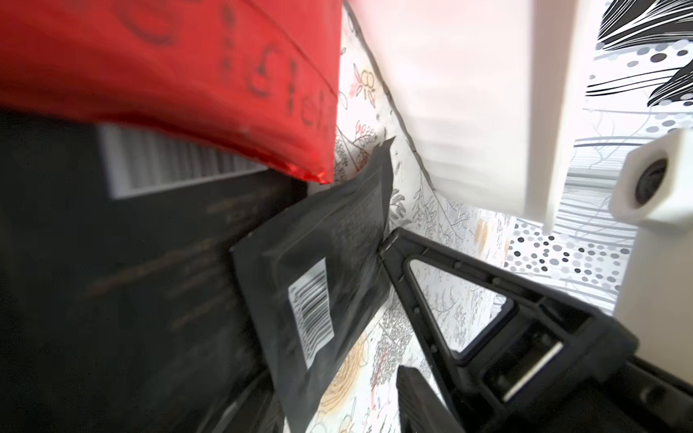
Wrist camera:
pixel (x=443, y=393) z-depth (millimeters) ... 114
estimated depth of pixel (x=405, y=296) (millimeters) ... 131
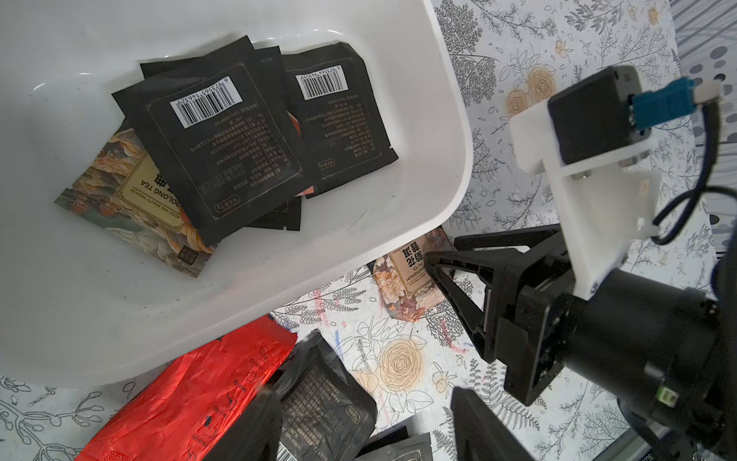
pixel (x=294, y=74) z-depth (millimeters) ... 191
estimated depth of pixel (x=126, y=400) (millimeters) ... 159
